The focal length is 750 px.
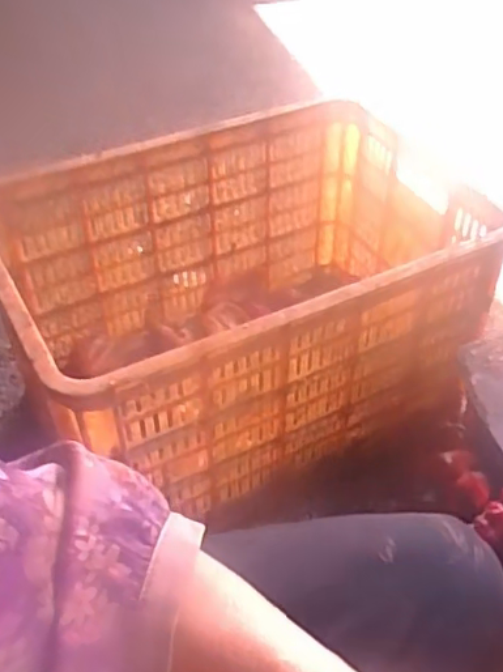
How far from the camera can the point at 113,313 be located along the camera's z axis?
103.3 cm

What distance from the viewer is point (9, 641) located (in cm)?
29.7

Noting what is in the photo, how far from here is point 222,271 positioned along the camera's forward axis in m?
1.072

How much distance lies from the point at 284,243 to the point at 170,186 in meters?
0.217

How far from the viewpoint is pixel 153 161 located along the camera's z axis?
0.912 metres

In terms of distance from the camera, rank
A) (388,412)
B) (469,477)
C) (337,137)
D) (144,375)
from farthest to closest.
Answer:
(337,137)
(388,412)
(469,477)
(144,375)

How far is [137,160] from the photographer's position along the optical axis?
2.963 feet

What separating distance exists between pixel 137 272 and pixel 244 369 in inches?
13.45

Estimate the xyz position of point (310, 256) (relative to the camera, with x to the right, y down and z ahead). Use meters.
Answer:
(0.089, -0.119, 1.135)

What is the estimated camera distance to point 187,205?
3.212 ft

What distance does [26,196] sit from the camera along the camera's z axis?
89.0cm

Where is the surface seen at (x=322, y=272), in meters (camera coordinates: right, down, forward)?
(0.109, -0.097, 1.155)

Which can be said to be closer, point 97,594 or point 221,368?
point 97,594

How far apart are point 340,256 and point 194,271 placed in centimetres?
22.6

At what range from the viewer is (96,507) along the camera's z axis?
0.340 m

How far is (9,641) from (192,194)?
73.9cm

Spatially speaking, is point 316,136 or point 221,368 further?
point 316,136

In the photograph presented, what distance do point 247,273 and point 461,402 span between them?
35.4cm

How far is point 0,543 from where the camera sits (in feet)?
0.961

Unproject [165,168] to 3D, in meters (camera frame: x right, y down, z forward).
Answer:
(-0.104, -0.202, 0.924)

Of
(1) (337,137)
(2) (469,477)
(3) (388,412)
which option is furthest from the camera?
(1) (337,137)

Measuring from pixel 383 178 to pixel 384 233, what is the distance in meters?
0.080

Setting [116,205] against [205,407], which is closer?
[205,407]
